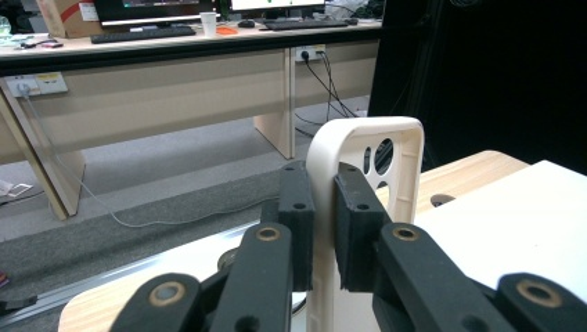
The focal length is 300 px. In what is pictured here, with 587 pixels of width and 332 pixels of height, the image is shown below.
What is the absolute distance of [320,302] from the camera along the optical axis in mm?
107

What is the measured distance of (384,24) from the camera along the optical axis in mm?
1271

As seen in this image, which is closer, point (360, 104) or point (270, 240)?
point (270, 240)

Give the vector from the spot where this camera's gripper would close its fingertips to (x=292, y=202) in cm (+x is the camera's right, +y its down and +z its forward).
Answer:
(-1.0, 0.3, -3.1)

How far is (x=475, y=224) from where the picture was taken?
0.421 m

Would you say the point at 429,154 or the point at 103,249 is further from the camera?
the point at 429,154

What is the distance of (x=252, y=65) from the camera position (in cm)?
150.3

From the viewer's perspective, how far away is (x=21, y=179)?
67.57 inches

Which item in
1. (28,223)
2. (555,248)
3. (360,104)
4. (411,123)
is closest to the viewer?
(411,123)

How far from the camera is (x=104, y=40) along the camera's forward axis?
1.273 meters

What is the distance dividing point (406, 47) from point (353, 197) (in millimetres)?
1451

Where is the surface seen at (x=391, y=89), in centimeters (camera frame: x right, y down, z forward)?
(49.0, -37.7, 147.2)

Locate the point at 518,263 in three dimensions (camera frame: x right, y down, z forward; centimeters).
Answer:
(27.7, 12.0, 36.2)

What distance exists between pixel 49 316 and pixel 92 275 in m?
0.173

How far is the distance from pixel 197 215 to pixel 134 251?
30.6cm

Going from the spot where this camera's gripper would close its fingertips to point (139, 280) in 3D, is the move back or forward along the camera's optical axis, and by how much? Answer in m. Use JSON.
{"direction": "forward", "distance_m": 0.261}

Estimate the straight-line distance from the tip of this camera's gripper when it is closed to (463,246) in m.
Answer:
0.360

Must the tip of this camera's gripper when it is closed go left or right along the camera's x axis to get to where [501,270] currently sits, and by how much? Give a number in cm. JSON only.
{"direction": "right", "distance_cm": 24.0}

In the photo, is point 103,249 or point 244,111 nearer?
point 103,249

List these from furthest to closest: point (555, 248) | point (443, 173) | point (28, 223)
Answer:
1. point (28, 223)
2. point (443, 173)
3. point (555, 248)

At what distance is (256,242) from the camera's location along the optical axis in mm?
67

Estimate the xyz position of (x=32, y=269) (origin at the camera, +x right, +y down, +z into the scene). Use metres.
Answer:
(-1.025, 0.410, 1.177)

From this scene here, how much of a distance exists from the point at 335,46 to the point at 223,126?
1.085 metres

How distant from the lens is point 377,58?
54.61 inches

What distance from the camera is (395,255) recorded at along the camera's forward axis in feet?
0.204

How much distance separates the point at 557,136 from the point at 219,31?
141.6 cm

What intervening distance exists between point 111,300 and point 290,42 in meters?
0.949
